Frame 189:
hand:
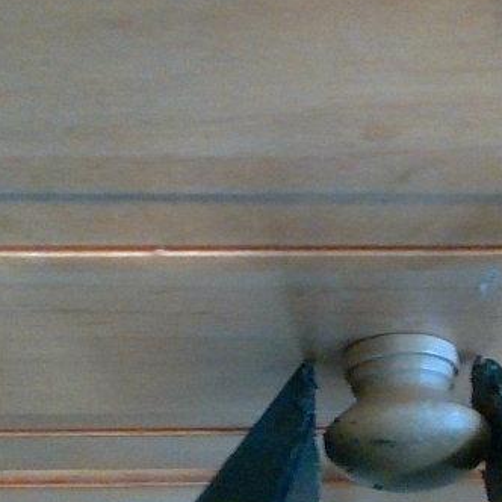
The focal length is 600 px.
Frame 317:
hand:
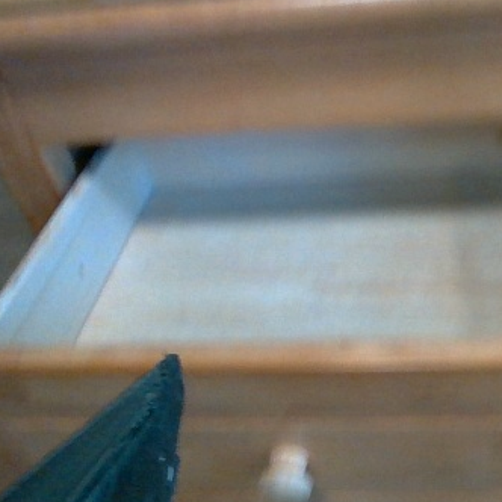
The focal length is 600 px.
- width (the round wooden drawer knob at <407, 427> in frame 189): 19 millimeters
